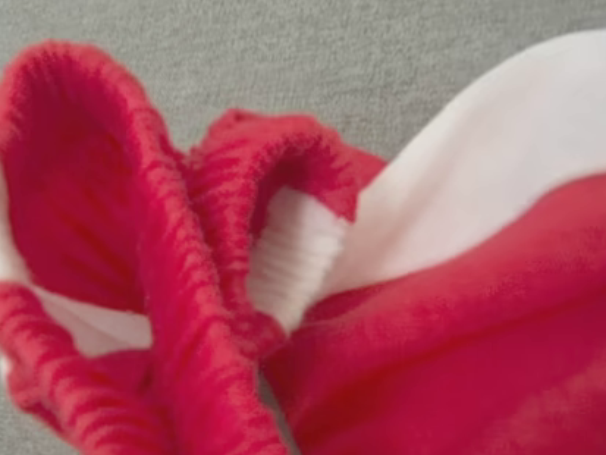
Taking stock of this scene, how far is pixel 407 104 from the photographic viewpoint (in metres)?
0.175

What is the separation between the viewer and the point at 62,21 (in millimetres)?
272

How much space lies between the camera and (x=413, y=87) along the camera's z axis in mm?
177

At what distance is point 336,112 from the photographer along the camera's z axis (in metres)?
0.184

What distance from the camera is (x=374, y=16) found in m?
0.194

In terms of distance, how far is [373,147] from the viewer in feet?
0.571

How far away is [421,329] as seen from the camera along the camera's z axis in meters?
0.119
